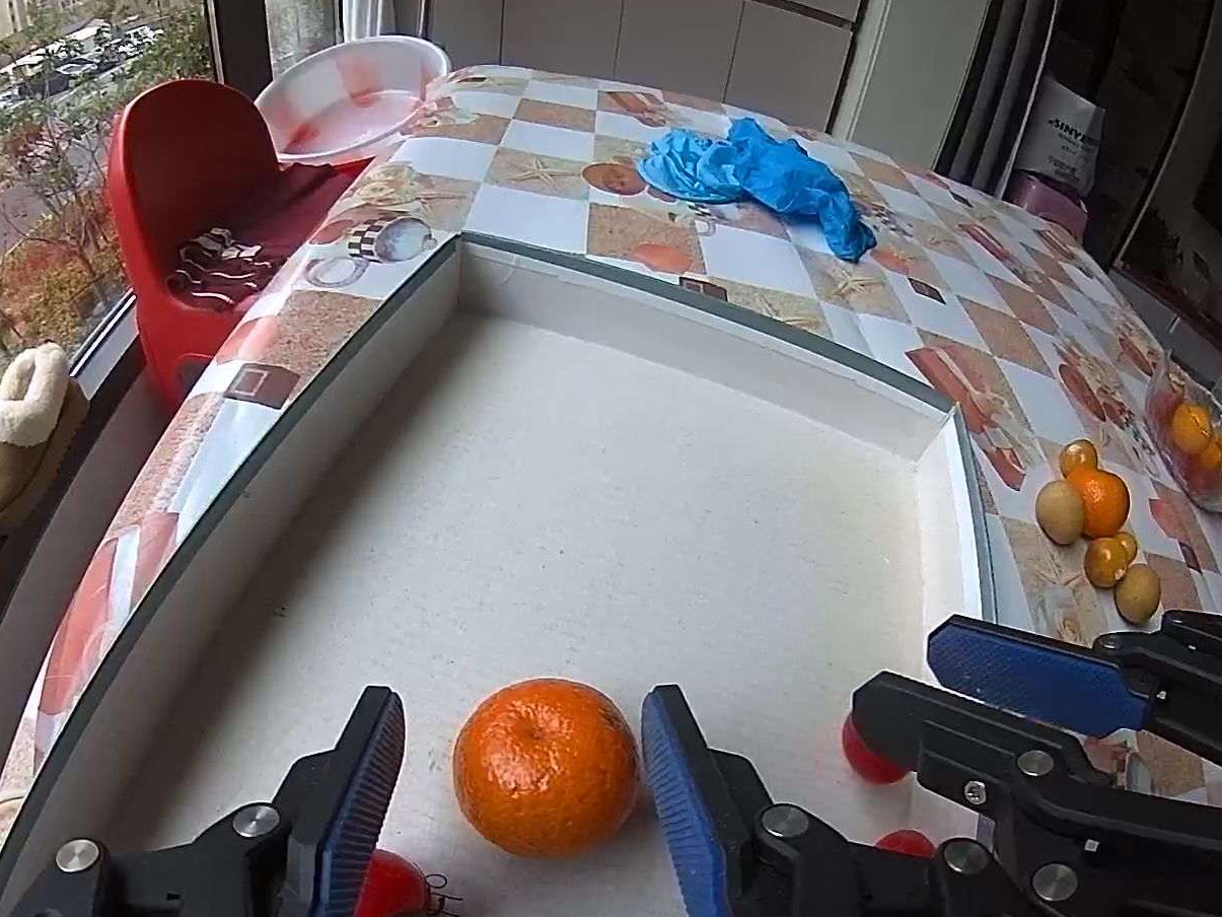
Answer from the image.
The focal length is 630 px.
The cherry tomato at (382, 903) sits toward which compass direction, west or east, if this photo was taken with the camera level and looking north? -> west
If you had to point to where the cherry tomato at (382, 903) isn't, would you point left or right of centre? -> right
